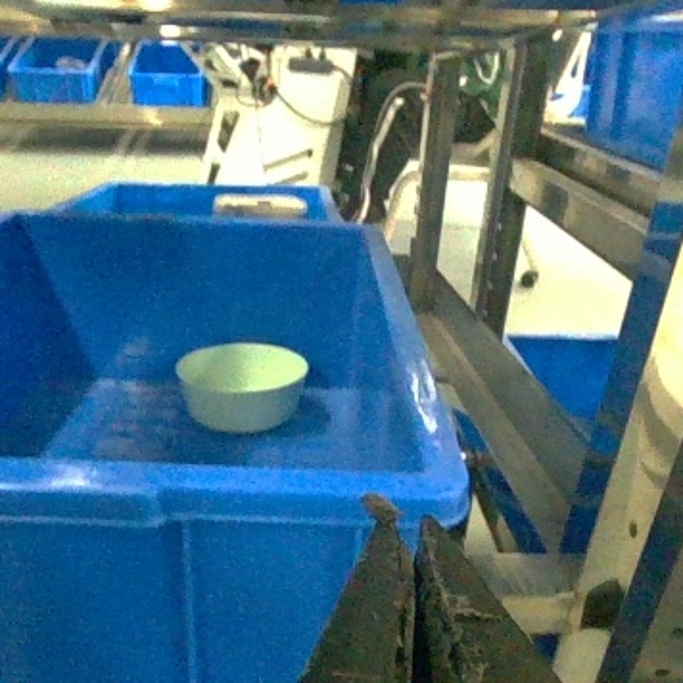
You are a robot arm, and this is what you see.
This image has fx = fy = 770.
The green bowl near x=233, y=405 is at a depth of 26 inches.
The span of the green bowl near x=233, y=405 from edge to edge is 4 inches.
